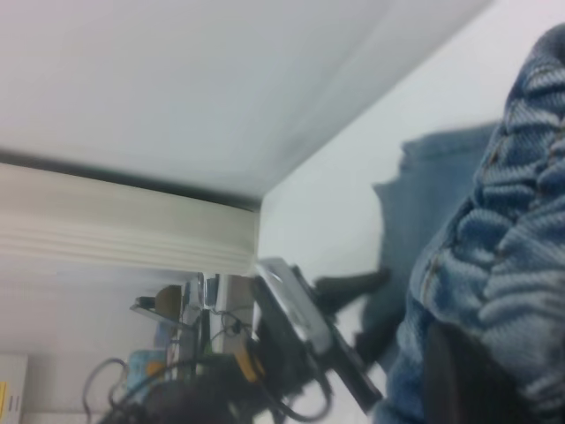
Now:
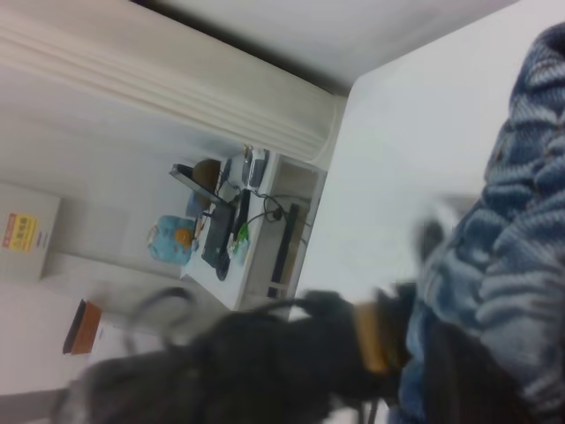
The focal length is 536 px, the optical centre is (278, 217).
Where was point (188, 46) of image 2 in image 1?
[112, 198]
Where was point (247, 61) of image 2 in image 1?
[168, 200]
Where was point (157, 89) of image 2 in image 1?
[90, 241]
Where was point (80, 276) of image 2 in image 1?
out of view
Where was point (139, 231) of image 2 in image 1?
[110, 373]
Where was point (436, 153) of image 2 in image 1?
[325, 253]
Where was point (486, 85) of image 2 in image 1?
[346, 192]
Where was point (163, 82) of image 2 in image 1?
[94, 234]
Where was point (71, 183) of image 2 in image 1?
[35, 339]
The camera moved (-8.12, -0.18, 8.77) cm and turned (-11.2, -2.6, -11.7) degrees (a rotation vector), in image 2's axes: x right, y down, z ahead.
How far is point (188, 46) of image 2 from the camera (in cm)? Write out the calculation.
In image 1: (112, 198)
Lens distortion: small
Corrected for the turn = (112, 198) rotated by (11.2, 2.6, 11.7) degrees = (152, 61)
Disparity in x = 152 − 188 = -36 px
Pixels from centre = 152 − 278 = -126 px
Depth = (focal length × move right − pixels from centre × move ahead) / disparity = (536 × (-8.12) − (-126) × 8.77) / (-36) = (-4352.32 − (-1105.02)) / (-36) = -3247.3 / (-36) = 90.2 cm
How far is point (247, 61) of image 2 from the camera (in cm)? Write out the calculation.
In image 1: (168, 200)
Lens distortion: small
Corrected for the turn = (168, 200) rotated by (11.2, 2.6, 11.7) degrees = (207, 74)
Disparity in x = 207 − 247 = -40 px
Pixels from centre = 207 − 278 = -71 px
Depth = (focal length × move right − pixels from centre × move ahead) / disparity = (536 × (-8.12) − (-71) × 8.77) / (-40) = (-4352.32 − (-622.67)) / (-40) = -3729.65 / (-40) = 93.2 cm
